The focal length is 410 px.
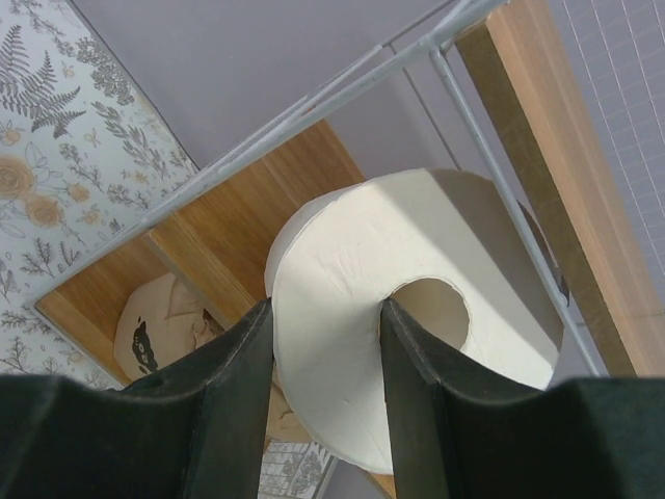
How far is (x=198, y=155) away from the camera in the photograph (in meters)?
0.524

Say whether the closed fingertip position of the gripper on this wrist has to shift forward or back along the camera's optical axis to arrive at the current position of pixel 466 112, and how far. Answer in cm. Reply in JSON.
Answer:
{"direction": "back", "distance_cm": 3.8}

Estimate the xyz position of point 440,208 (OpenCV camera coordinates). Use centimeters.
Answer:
(3.7, -1.6, 14.0)

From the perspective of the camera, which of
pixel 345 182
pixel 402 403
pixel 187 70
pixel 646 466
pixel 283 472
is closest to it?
pixel 646 466

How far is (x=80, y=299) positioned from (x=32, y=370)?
69 mm

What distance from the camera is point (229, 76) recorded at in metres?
0.448

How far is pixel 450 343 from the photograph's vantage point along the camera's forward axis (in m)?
0.152

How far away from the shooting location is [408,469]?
0.284 feet

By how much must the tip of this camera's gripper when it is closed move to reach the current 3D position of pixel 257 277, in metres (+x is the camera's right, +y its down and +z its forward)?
(-0.043, -0.006, 0.093)

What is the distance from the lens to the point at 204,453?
6.0 centimetres

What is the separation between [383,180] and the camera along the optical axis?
5.37 inches

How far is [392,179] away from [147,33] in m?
0.454

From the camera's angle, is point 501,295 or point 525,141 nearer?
point 525,141

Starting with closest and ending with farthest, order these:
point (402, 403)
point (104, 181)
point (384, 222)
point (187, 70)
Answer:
point (402, 403) → point (384, 222) → point (104, 181) → point (187, 70)

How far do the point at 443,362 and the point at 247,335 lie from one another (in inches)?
1.89

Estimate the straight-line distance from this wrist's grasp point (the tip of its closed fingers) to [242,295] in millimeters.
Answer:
96

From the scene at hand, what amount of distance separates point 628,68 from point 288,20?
285 mm

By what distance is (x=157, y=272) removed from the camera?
0.440 m

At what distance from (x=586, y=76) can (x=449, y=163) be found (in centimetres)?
13.5

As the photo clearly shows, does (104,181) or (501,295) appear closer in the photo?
(501,295)

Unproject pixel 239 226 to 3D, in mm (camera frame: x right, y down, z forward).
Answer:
(-55, -17, 242)

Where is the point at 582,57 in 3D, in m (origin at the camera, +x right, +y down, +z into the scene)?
(0.176, -0.138, 0.284)

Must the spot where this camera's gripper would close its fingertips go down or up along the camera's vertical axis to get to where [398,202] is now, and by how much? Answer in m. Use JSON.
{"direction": "up", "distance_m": 0.037}

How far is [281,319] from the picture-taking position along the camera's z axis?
5.30 inches

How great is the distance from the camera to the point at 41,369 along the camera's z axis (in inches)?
13.97

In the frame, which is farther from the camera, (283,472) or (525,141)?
(283,472)

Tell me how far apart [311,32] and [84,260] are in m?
0.304
